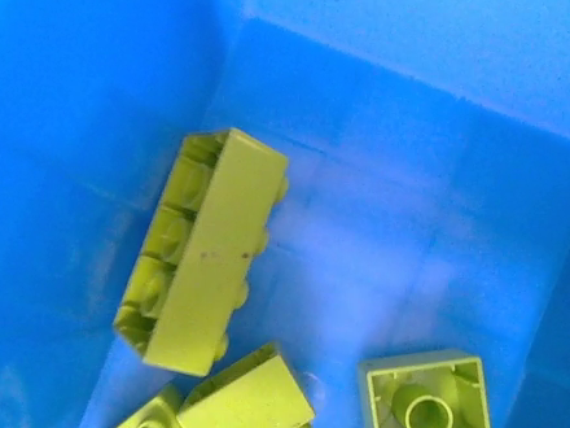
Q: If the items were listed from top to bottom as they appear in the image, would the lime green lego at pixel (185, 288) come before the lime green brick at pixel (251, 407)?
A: yes
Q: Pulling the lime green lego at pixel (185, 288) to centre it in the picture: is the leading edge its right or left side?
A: right
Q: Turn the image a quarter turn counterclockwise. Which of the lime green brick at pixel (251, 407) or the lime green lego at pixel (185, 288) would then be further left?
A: the lime green lego
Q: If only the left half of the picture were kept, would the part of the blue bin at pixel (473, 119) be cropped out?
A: yes
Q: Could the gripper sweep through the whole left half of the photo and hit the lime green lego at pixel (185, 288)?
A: yes
